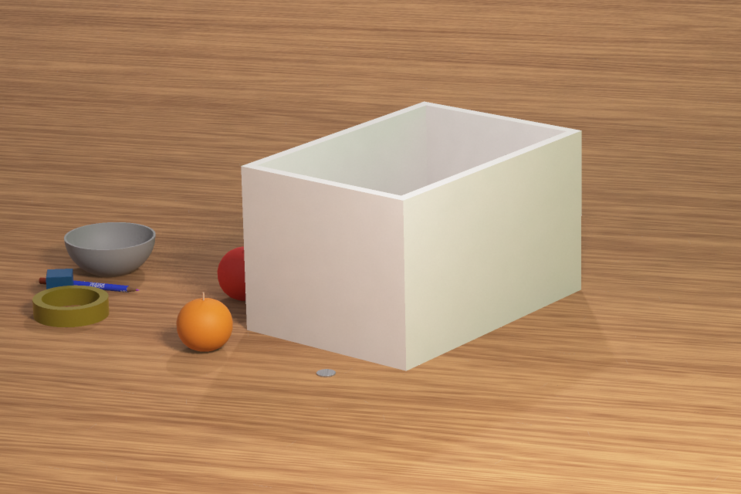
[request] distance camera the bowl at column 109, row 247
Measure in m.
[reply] 3.93 meters
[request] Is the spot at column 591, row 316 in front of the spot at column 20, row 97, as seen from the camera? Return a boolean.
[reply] True
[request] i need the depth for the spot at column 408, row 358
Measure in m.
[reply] 3.49 meters
